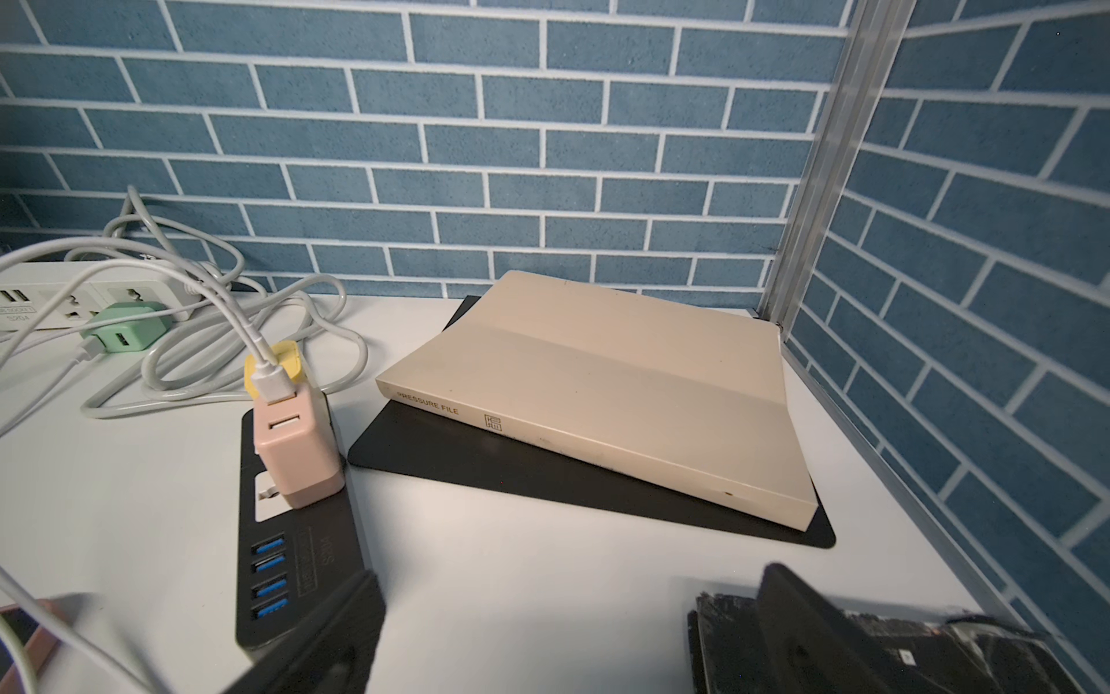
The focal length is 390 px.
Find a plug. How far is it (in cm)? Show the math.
Location: (295, 437)
Endpoints: (281, 400), (319, 499)
Span in the image = √((319 - 281)² + (499 - 400)²) = 106 px
Real span ≈ 5.0 cm
Depth = focal length · real span / span in the image = 390 · 5.0 / 106 = 18.4 cm
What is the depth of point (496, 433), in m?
0.28
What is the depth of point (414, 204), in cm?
45.8
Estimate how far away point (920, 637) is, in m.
0.16
